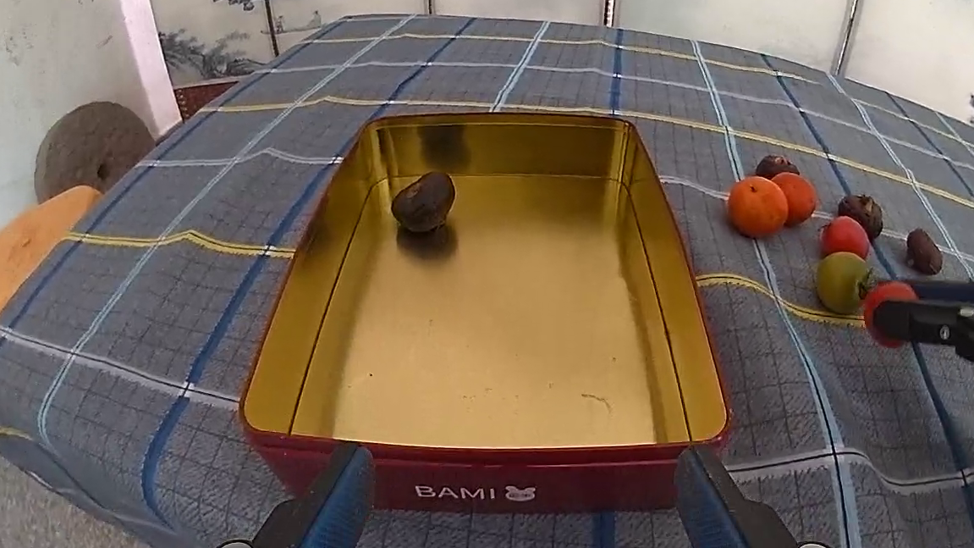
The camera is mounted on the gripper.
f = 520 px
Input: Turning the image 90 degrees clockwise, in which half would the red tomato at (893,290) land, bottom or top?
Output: Bottom
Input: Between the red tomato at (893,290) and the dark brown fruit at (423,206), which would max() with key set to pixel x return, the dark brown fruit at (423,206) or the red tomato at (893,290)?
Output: The red tomato
